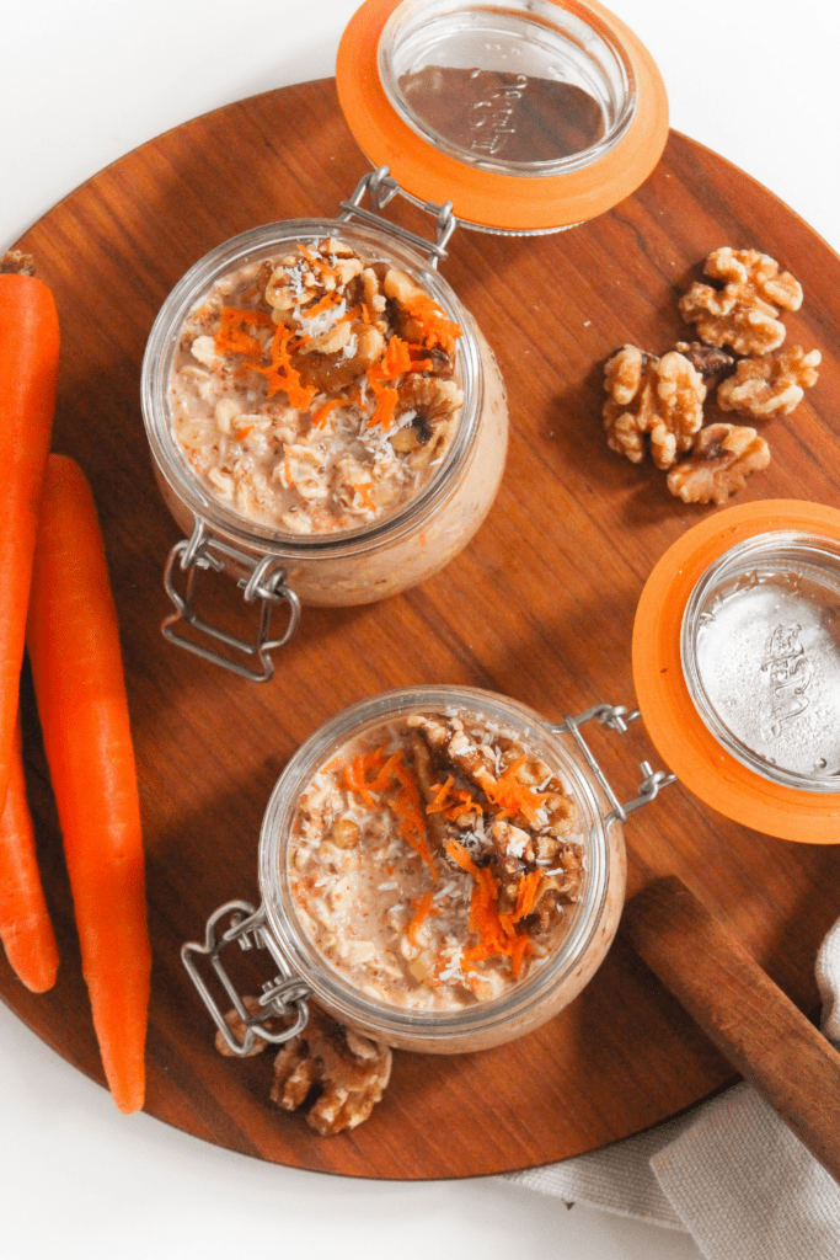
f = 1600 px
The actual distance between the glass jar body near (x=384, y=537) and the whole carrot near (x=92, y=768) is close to 12 centimeters.
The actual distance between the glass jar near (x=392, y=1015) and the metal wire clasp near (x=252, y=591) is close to 12 centimeters.
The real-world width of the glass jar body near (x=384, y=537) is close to 10 centimeters.
